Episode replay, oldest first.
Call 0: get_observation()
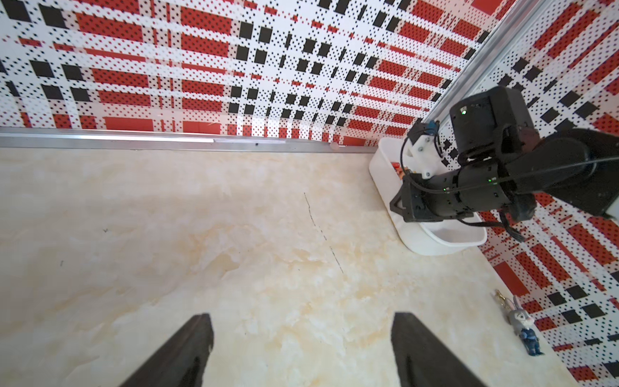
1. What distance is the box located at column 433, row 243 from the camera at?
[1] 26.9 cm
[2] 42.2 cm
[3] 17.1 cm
[2]
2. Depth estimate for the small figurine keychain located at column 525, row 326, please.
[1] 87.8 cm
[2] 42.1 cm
[2]
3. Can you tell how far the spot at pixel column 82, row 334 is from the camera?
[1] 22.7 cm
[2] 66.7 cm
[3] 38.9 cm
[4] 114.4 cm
[1]
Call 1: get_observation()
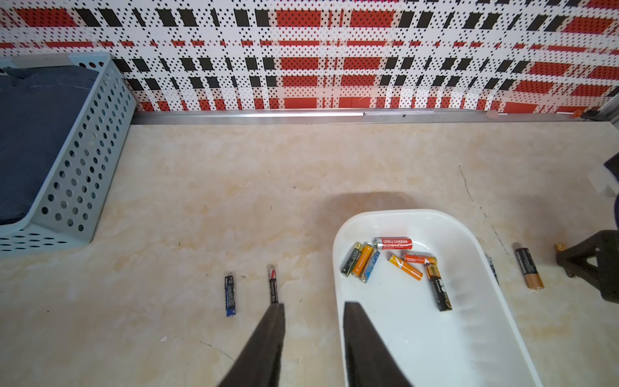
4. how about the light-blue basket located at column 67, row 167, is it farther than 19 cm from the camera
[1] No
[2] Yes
[2]
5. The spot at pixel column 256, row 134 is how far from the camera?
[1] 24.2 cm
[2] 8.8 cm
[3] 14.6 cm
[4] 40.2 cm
[4]
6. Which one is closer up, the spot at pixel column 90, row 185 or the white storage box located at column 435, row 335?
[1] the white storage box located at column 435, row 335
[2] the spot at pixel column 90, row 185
[1]
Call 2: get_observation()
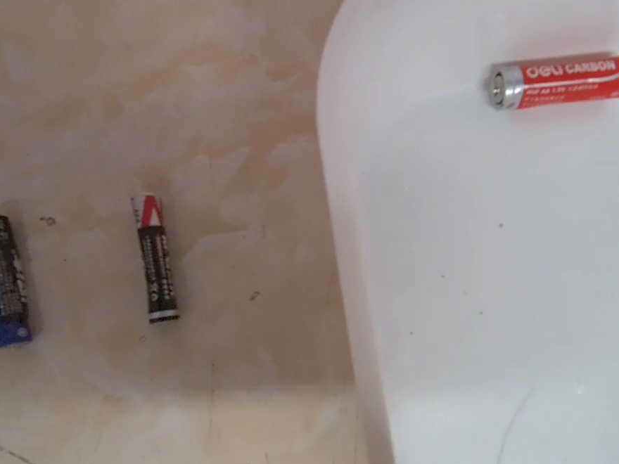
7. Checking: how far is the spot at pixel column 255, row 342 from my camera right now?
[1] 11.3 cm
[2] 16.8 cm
[2]
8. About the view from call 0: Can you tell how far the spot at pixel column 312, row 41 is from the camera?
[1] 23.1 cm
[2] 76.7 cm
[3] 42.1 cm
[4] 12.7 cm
[3]
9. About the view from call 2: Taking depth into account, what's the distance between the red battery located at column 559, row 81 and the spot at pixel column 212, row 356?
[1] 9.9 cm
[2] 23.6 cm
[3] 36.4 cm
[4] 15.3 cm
[4]
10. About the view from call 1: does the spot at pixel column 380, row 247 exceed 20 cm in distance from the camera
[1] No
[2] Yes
[2]
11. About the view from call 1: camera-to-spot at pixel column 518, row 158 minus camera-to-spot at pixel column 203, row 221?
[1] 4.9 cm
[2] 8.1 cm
[2]
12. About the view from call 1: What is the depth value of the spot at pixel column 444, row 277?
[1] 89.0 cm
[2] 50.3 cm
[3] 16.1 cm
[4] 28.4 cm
[4]
